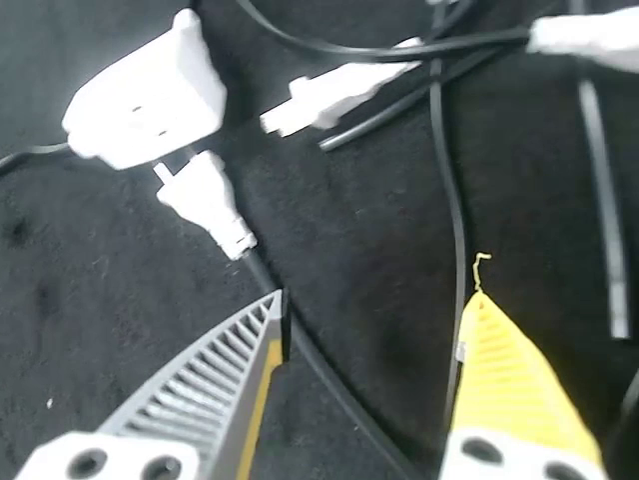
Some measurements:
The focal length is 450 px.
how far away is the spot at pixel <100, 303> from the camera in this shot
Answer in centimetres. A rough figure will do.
19

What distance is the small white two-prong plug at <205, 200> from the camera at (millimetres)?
166

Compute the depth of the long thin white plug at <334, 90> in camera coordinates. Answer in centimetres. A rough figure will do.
15

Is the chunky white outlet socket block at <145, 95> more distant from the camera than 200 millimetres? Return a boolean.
False

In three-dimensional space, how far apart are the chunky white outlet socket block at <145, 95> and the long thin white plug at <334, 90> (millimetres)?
64

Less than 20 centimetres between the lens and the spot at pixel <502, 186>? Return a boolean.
True

